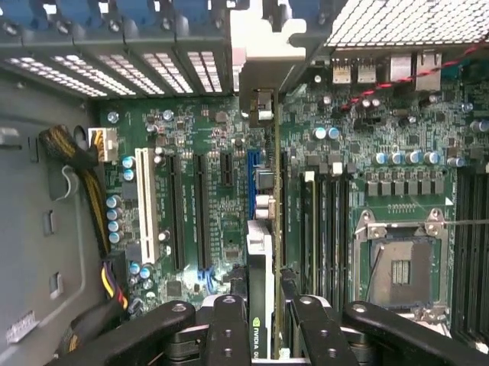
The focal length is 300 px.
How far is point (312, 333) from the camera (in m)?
0.09
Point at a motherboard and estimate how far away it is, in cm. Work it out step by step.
Position in the image: (369, 171)
Edge pixels: (107, 205), (456, 195)
Span in pixels = sqrt((456 - 107)^2 + (205 - 195)^2) = 349 px
Actual span ≈ 27.2 cm
Depth = focal length * actual span / span in pixels = 300 * 27.2 / 349 = 23.4 cm
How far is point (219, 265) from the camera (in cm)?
23.9
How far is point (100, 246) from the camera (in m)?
0.23
